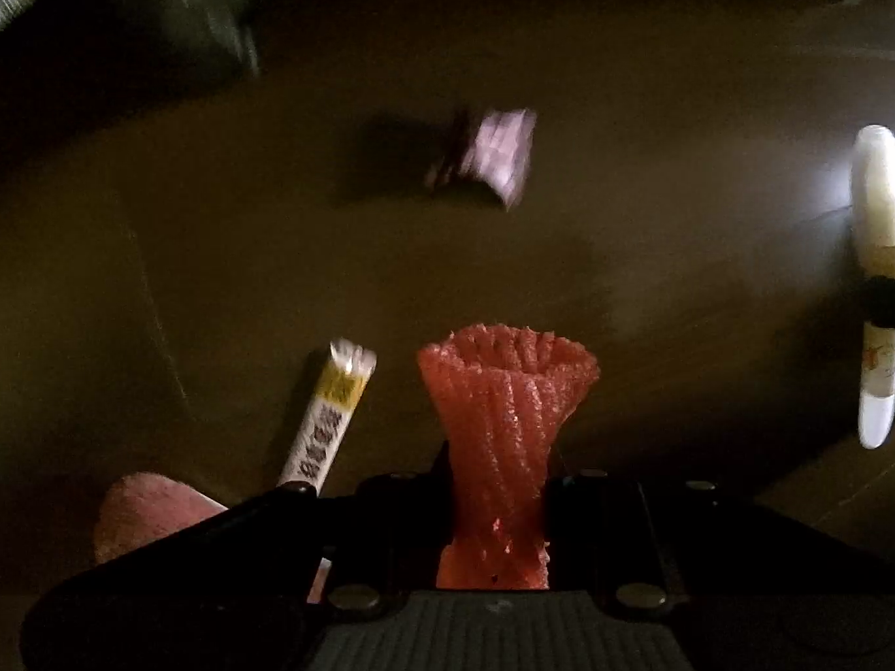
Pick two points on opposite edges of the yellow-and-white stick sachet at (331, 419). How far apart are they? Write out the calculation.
Real size ~ 2.6 cm
Edges: (305, 410), (348, 426)
Size in the image = sqrt((348 - 305)**2 + (426 - 410)**2) = 46 px
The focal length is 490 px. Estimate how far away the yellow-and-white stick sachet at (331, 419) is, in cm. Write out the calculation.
Depth = focal length * real size / size in the image = 490 * 2.6 / 46 = 27.7 cm
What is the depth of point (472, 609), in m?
0.060
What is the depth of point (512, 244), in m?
0.275
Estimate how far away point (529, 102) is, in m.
0.265
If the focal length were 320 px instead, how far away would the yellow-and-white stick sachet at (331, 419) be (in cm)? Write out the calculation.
Depth = focal length * real size / size in the image = 320 * 2.6 / 46 = 18.1 cm
